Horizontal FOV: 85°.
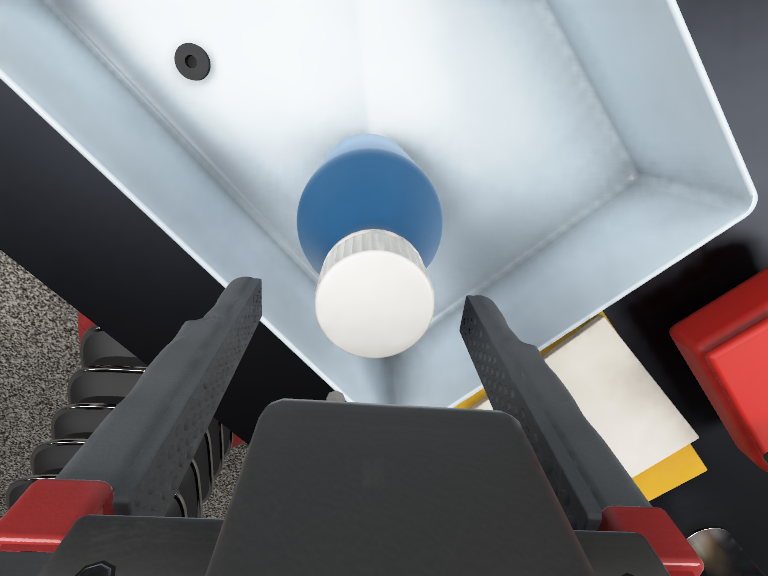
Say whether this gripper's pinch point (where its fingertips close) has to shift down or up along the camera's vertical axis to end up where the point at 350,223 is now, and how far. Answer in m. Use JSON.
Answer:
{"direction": "up", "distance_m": 0.030}

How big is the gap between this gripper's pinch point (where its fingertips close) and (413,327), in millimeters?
52

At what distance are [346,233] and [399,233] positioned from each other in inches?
0.73

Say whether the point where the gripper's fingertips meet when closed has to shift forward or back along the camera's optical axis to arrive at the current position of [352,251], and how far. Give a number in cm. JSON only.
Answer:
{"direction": "back", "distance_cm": 5.6}

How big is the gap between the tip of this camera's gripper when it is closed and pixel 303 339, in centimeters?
10.9

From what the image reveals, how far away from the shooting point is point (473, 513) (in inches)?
1.46

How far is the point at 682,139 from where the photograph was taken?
246 mm

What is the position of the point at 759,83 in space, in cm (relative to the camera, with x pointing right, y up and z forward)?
(27.6, 15.0, 30.7)

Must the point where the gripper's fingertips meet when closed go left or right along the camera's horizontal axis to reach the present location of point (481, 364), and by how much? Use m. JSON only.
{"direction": "right", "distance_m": 0.041}

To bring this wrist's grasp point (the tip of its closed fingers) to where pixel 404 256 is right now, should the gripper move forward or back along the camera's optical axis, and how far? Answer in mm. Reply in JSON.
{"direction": "back", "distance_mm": 56}

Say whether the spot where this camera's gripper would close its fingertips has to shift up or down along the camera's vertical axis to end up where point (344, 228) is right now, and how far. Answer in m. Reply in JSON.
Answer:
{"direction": "up", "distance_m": 0.028}

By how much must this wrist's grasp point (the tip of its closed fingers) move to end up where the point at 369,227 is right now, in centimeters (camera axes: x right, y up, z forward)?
(0.3, 2.8, -2.6)

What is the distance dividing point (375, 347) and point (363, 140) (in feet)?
0.495

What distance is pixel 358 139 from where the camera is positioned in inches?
9.71

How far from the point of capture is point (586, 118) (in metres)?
0.307

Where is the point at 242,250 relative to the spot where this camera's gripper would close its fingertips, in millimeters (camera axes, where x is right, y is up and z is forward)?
(-85, 32, 105)

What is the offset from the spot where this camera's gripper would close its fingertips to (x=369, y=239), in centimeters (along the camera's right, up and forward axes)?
(0.4, 2.1, -4.8)

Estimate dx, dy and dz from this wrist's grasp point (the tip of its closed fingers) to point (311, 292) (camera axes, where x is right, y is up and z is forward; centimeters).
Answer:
(-4.9, 0.3, 15.8)

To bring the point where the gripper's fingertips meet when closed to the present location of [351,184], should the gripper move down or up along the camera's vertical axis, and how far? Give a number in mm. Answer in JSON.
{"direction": "up", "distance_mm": 48}
